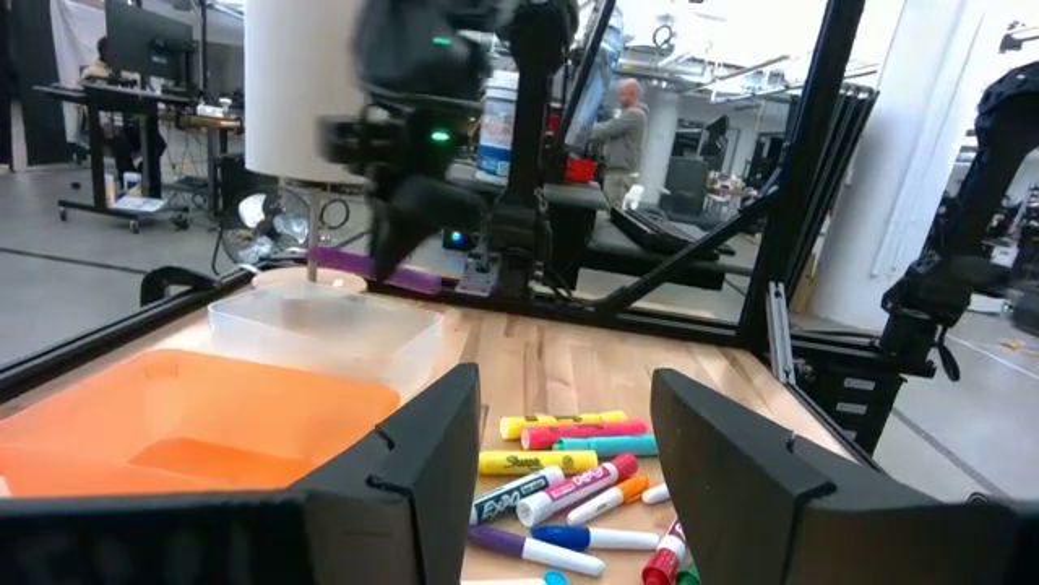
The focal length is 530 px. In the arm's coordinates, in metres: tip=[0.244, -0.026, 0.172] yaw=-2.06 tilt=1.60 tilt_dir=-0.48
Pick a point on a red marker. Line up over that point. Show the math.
Red marker: at (666, 561)
Where the gripper would land: below the image
Gap right in the image ≈ 0.099 m
Gap up in the image ≈ 0.148 m
Image right, in the arm's axes = (cos(yaw), sin(yaw)) = (cos(-2.06), sin(-2.06)) = (-0.470, -0.883)
Image up, in the arm's axes = (-sin(yaw), cos(yaw)) = (0.883, -0.470)
Move = gap right × image right + gap up × image up = 0.099 × (-0.470, -0.883) + 0.148 × (0.883, -0.470) = (0.084, -0.157) m
New position = tip + move = (0.244, -0.026) + (0.084, -0.157) = (0.328, -0.183) m
Distance to move = √(0.084² + (-0.157)²) = 0.178 m
Lined up already (within 0.02 m)? 0.178 ≥ 0.02, so no
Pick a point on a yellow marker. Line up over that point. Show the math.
Yellow marker: at (513, 423)
Where the gripper would land: below the image
Gap right in the image ≈ 0.005 m
Gap up in the image ≈ 0.282 m
Image right, in the arm's axes = (cos(yaw), sin(yaw)) = (cos(-2.06), sin(-2.06)) = (-0.470, -0.883)
Image up, in the arm's axes = (-sin(yaw), cos(yaw)) = (0.883, -0.470)
Move = gap right × image right + gap up × image up = 0.005 × (-0.470, -0.883) + 0.282 × (0.883, -0.470) = (0.247, -0.137) m
New position = tip + move = (0.244, -0.026) + (0.247, -0.137) = (0.491, -0.163) m
Distance to move = √(0.247² + (-0.137)²) = 0.282 m
Lined up already (within 0.02 m)? 0.282 ≥ 0.02, so no
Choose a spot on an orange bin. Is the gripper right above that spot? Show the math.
Orange bin: at (189, 421)
Where the gripper would land: below the image
Gap right in the image ≈ -0.236 m
Gap up in the image ≈ 0.239 m
Image right, in the arm's axes = (cos(yaw), sin(yaw)) = (cos(-2.06), sin(-2.06)) = (-0.470, -0.883)
Image up, in the arm's axes = (-sin(yaw), cos(yaw)) = (0.883, -0.470)
Move = gap right × image right + gap up × image up = -0.236 × (-0.470, -0.883) + 0.239 × (0.883, -0.470) = (0.322, 0.096) m
New position = tip + move = (0.244, -0.026) + (0.322, 0.096) = (0.566, 0.070) m
Distance to move = √(0.322² + 0.096²) = 0.336 m
Lined up (within 0.02 m)? 0.336 ≥ 0.02, so no
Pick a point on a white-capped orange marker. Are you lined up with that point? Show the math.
White-capped orange marker: at (625, 493)
Where the gripper would land: below the image
Gap right in the image ≈ 0.087 m
Gap up in the image ≈ 0.213 m
Image right, in the arm's axes = (cos(yaw), sin(yaw)) = (cos(-2.06), sin(-2.06)) = (-0.470, -0.883)
Image up, in the arm's axes = (-sin(yaw), cos(yaw)) = (0.883, -0.470)
Move = gap right × image right + gap up × image up = 0.087 × (-0.470, -0.883) + 0.213 × (0.883, -0.470) = (0.147, -0.177) m
New position = tip + move = (0.244, -0.026) + (0.147, -0.177) = (0.391, -0.203) m
Distance to move = √(0.147² + (-0.177)²) = 0.230 m
Lined up (within 0.02 m)? 0.230 ≥ 0.02, so no
